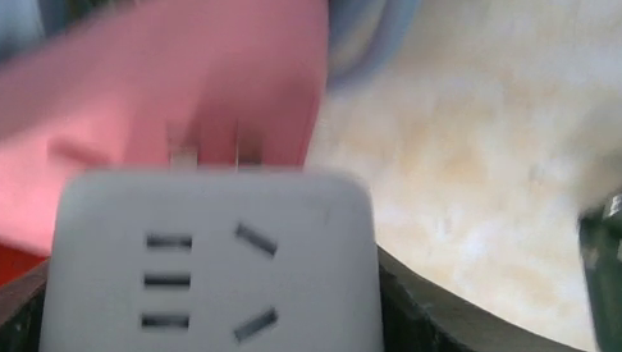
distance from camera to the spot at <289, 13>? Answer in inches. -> 4.6
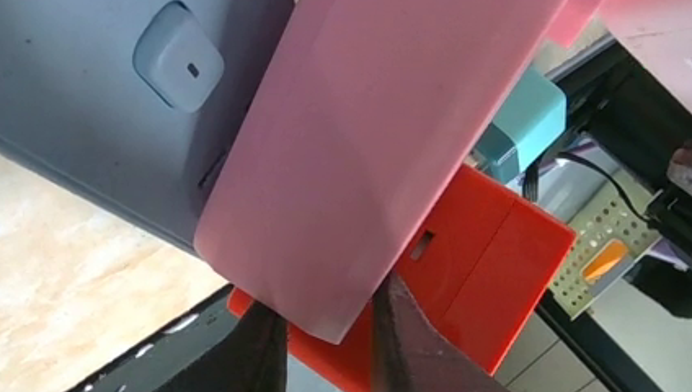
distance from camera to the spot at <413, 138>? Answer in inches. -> 3.8
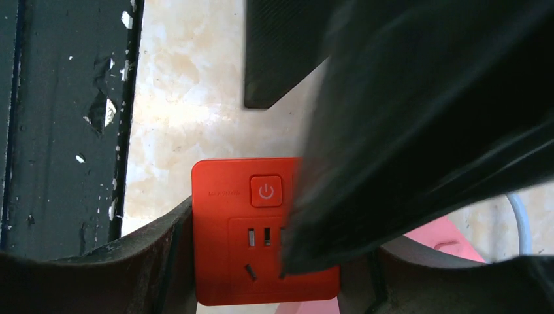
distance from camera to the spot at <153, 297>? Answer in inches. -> 3.1
